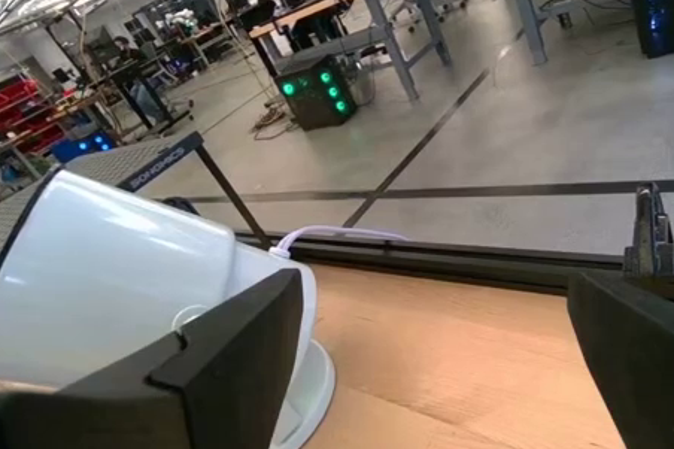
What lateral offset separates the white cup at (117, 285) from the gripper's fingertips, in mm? left: 138
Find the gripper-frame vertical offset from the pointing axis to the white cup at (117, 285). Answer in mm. down: 55
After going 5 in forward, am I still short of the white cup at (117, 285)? nope
